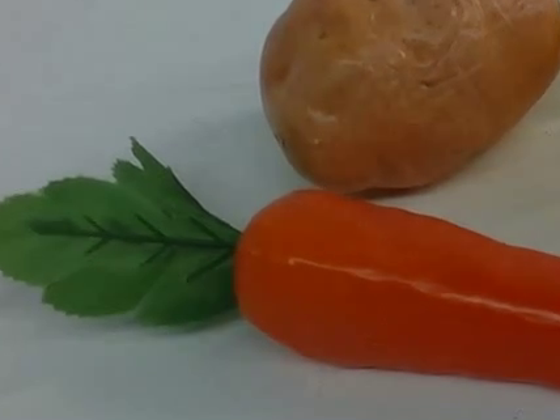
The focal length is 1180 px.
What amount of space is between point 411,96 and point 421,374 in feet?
0.25

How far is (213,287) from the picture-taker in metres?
0.30

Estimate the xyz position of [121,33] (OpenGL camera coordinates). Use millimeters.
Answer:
(-54, 61, -429)

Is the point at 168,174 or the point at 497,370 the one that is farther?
the point at 168,174

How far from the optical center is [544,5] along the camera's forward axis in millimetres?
332

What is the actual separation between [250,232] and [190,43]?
0.500 feet

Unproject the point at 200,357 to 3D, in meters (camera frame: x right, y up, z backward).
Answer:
(-0.020, -0.037, -0.304)

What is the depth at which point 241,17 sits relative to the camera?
16.84 inches

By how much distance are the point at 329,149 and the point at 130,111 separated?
0.10 metres

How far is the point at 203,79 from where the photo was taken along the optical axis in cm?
40.0

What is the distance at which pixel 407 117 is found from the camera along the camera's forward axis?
0.31m

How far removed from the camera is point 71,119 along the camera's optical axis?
39.4cm

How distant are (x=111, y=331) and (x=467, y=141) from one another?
0.11 metres

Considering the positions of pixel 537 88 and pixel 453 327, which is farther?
pixel 537 88

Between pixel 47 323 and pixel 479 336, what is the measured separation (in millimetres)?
119

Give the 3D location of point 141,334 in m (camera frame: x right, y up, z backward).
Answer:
(-0.035, -0.032, -0.314)

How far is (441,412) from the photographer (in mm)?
276

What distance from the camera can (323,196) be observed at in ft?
0.95

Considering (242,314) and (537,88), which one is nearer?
(242,314)

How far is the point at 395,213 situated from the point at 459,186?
0.06 meters

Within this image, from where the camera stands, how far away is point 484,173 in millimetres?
342
